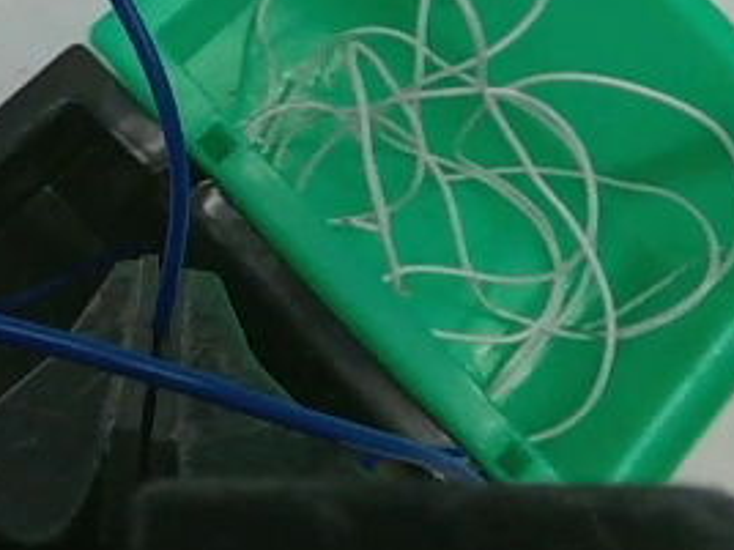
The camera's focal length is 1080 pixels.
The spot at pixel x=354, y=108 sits 29 cm from the camera.
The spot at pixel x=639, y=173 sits 31 cm from the camera.
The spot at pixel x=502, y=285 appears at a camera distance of 31 cm.
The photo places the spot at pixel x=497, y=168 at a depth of 31 cm.
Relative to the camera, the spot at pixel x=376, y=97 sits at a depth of 30 cm.
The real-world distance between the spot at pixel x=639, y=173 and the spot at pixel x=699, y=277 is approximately 3 cm.
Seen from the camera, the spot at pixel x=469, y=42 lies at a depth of 30 cm.
